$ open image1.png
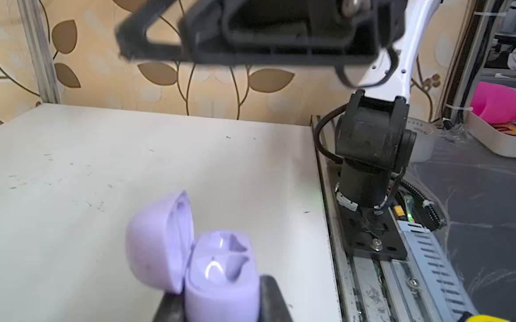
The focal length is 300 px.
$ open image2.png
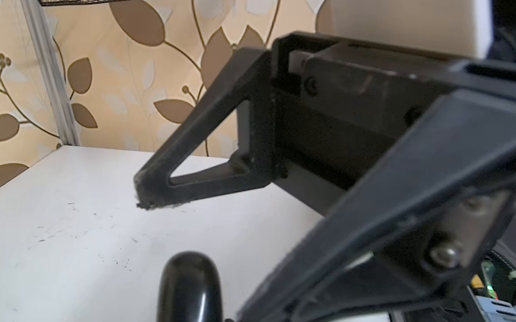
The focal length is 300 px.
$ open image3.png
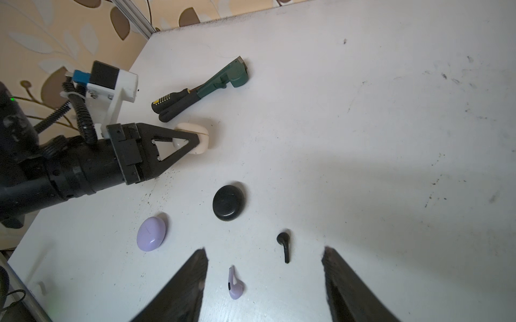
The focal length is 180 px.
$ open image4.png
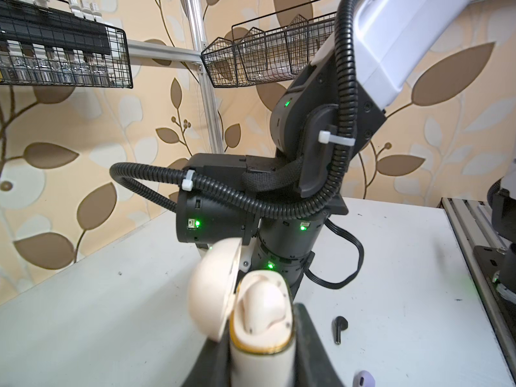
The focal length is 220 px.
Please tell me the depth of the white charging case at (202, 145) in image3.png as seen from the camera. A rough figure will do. 29 cm
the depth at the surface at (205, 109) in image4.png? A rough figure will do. 80 cm
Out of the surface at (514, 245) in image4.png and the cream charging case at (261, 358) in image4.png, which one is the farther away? the surface at (514, 245) in image4.png
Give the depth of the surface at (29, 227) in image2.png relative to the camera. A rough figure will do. 43 cm
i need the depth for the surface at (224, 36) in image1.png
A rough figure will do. 9 cm
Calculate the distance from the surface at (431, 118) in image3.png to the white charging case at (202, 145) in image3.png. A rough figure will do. 32 cm
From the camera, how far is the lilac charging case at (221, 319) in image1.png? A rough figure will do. 8 cm
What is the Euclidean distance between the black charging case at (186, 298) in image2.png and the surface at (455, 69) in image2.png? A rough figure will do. 10 cm
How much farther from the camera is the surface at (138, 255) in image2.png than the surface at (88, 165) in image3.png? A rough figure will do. 20 cm
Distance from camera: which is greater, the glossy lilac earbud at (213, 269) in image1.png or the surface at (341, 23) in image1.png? the surface at (341, 23) in image1.png
